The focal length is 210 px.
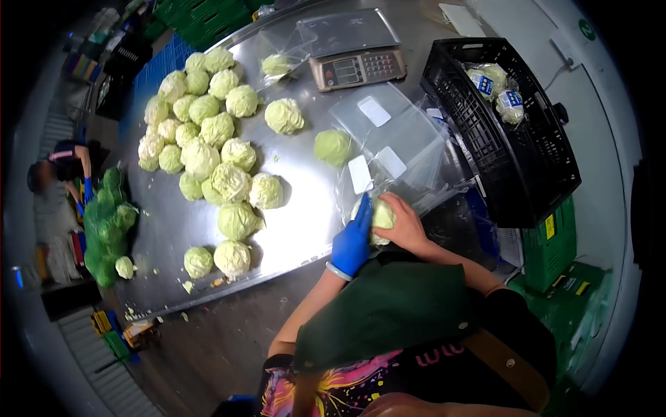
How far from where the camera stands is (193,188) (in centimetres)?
69.1

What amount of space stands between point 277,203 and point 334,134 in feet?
0.882

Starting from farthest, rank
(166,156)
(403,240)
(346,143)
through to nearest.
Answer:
1. (166,156)
2. (346,143)
3. (403,240)

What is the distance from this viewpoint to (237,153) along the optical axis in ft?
2.089

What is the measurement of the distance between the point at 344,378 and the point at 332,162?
21.71 inches

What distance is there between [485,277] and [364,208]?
0.308 m

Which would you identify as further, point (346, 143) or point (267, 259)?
point (267, 259)

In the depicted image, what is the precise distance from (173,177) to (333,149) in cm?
75.6

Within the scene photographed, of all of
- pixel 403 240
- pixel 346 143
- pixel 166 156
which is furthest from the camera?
pixel 166 156

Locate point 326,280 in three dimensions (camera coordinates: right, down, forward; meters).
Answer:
(0.012, 0.142, 0.452)

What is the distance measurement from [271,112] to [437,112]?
58.2 cm

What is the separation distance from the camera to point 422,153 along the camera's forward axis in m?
0.649

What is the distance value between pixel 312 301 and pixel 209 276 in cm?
56.8

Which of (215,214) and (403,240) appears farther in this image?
(215,214)

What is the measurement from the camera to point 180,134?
68.7 centimetres

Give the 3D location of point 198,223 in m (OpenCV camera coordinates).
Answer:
(-0.513, 0.037, 0.789)

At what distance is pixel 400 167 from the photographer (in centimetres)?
65.6

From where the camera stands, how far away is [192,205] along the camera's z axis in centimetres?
80.2

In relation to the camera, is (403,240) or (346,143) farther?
(346,143)

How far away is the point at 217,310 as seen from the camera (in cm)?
171.2

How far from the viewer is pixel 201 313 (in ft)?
5.956

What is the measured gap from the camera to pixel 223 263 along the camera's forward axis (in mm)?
641

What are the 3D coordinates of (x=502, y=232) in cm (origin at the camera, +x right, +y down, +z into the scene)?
(121.5, 12.0, 104.2)
